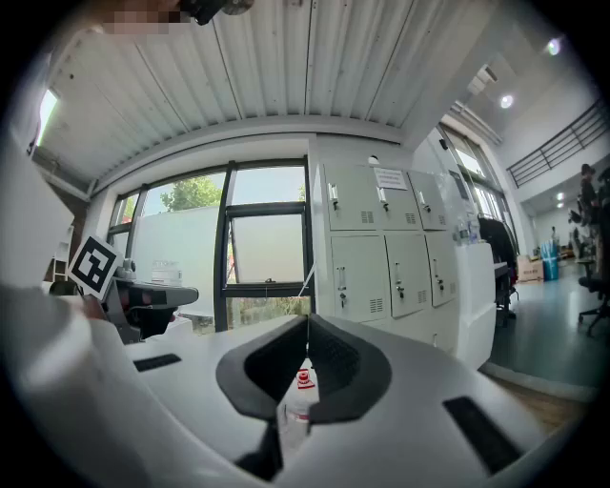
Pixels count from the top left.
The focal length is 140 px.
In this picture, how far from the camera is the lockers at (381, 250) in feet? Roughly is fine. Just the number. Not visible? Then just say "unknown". 2
